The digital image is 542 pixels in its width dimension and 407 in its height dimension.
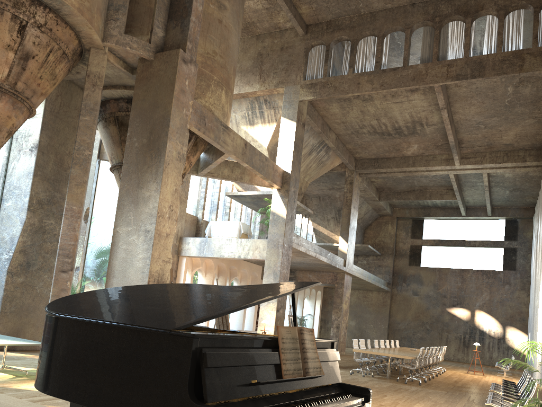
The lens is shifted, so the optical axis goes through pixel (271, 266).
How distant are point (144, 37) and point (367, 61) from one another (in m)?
7.57

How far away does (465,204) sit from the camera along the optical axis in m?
28.0

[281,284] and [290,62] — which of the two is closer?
[281,284]

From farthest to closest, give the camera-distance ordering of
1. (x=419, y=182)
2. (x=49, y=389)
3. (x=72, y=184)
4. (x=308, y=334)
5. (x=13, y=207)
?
(x=419, y=182) → (x=13, y=207) → (x=72, y=184) → (x=308, y=334) → (x=49, y=389)

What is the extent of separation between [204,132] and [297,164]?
5.10 meters

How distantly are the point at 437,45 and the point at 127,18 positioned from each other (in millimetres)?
8927

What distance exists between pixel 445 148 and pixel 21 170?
16420mm

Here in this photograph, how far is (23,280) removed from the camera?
35.0ft

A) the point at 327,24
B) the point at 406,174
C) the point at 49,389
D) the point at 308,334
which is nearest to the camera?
the point at 49,389

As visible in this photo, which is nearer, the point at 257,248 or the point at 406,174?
the point at 257,248

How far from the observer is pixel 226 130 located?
492 inches

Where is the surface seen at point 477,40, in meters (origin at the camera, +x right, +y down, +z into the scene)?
(8.52, -9.34, 19.21)

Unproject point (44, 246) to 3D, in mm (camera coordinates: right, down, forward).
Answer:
(-5300, -463, 10895)

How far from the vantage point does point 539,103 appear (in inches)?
607

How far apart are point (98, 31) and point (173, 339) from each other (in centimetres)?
912

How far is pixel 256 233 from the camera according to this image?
23.1 meters

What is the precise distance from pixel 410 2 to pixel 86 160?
11438 mm

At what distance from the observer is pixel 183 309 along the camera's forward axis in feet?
6.83

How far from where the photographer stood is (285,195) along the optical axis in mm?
15554

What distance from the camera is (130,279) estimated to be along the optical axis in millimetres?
8964

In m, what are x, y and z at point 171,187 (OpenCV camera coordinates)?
(-1.97, -1.57, 9.24)

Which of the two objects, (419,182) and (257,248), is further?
(419,182)

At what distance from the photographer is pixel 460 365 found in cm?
2378
